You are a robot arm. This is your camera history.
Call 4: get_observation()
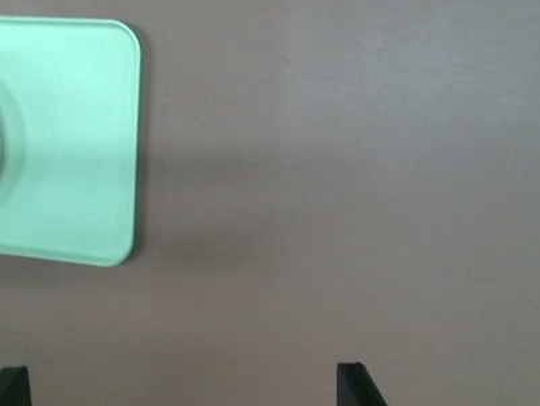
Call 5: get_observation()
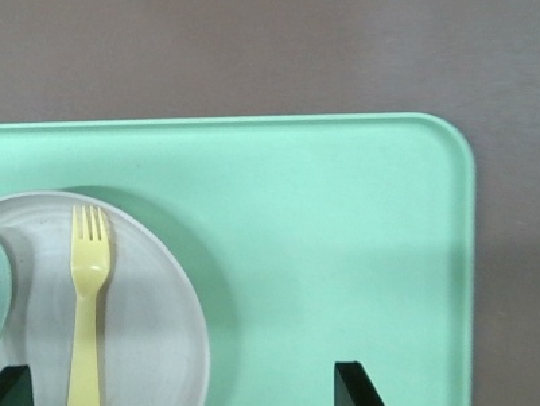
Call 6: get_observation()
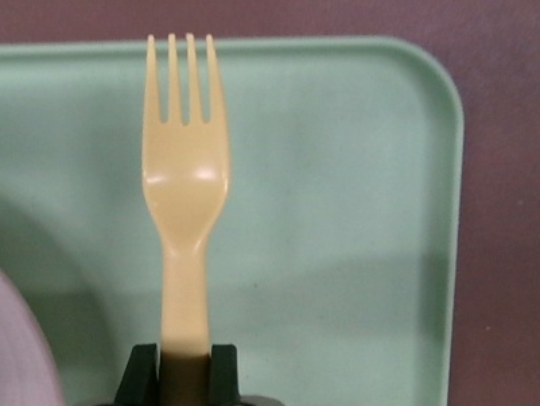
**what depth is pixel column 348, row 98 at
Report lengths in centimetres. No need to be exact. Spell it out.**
twenty centimetres

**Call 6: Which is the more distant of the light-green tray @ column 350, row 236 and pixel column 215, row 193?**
the light-green tray @ column 350, row 236

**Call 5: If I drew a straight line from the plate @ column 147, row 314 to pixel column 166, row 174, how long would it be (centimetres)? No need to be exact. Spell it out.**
nine centimetres

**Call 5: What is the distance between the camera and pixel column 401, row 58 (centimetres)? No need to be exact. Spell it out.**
thirty-one centimetres

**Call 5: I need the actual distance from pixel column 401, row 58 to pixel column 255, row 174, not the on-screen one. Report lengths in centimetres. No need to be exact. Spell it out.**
eleven centimetres

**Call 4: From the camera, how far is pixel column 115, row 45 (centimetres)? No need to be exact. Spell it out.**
fifty-three centimetres

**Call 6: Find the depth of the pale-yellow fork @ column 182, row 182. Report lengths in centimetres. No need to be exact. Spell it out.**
fifteen centimetres

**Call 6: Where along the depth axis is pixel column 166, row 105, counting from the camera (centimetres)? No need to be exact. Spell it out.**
seventeen centimetres

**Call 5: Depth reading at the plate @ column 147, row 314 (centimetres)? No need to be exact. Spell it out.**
thirty-three centimetres

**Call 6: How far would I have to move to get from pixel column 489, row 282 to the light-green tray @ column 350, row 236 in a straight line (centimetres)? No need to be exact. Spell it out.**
six centimetres

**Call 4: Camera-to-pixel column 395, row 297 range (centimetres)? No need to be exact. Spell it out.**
fifty-five centimetres

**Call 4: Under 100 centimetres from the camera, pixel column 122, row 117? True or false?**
true

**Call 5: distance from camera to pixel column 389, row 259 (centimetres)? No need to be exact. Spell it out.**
thirty-two centimetres

